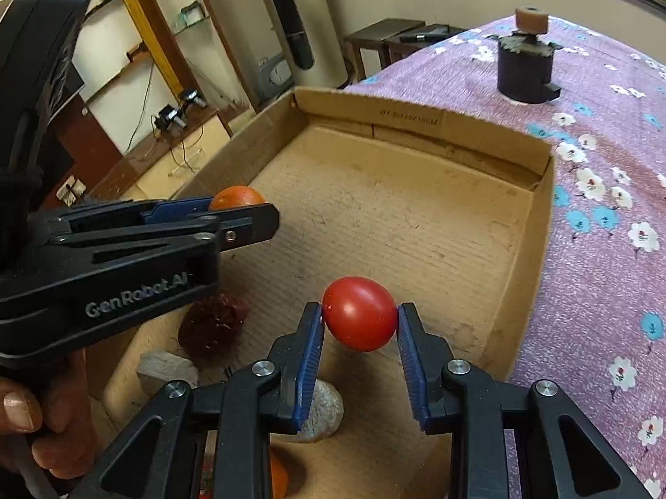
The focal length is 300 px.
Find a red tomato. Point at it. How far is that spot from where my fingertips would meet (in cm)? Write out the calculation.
Where the fingertips would meet: pixel (360, 316), depth: about 12.9 cm
Red tomato: pixel (359, 311), depth: about 11.0 cm
Forward = object depth - fingertip depth = 11.0 - 12.9 = -1.9 cm
Right of the fingertips: about 0.0 cm
Down from the fingertips: about -0.8 cm
Total distance = sqrt(forward^2 + right^2 + down^2) = sqrt((-1.9)^2 + 0.0^2 + (-0.8)^2) = 2.1 cm
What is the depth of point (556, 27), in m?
0.35
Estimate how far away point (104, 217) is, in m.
0.11
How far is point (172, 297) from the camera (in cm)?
7.0
